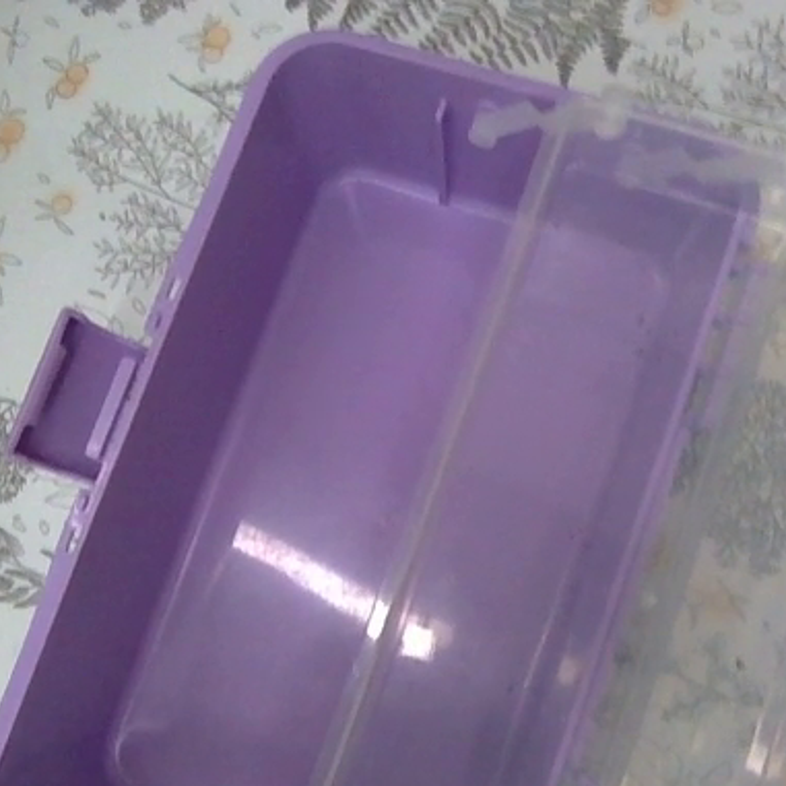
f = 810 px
Prompt: How long is the box latch located at x=83, y=393 in reality? Round it.
Response: 0.05 m

